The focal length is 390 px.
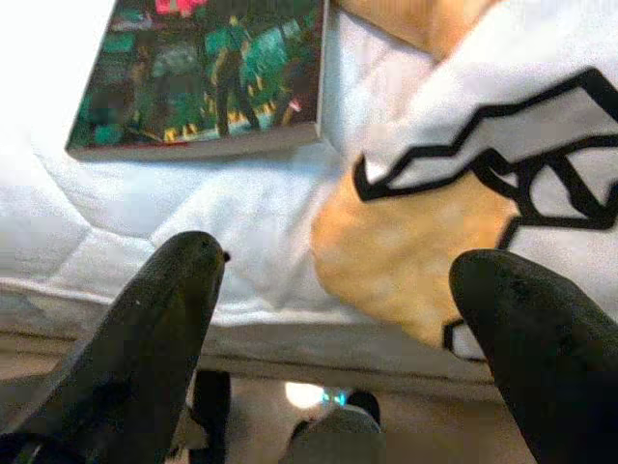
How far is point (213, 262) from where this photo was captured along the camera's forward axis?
9.4cm

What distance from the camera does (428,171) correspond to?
6.38 inches

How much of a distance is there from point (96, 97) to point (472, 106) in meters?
0.199

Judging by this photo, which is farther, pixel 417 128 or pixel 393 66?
pixel 393 66

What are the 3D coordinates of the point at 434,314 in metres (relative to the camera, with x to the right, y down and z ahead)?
(0.063, 0.040, 0.194)

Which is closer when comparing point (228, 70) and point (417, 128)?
point (417, 128)

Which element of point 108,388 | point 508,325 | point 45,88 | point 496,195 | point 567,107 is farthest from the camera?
point 45,88

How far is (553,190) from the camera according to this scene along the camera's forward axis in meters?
0.156

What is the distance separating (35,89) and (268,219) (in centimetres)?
17.0

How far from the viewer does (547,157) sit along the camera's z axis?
15.1 centimetres

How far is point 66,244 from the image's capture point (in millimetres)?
243

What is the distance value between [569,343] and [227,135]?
0.158 metres

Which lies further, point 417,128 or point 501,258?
point 417,128

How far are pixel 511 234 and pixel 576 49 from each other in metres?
0.072

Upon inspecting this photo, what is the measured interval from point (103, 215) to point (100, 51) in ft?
0.321

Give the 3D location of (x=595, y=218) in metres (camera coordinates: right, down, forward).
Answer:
(0.114, -0.006, 0.153)

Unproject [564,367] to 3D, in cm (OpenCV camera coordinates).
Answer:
(4.3, 2.2, 6.5)

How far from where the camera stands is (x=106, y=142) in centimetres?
20.9

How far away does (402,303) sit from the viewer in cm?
19.3

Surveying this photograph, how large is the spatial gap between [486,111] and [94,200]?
20.8 cm

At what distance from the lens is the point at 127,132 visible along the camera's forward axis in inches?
8.15

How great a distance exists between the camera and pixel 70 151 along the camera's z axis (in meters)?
0.216

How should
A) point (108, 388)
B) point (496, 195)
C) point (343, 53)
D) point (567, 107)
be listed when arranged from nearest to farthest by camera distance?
1. point (108, 388)
2. point (567, 107)
3. point (496, 195)
4. point (343, 53)
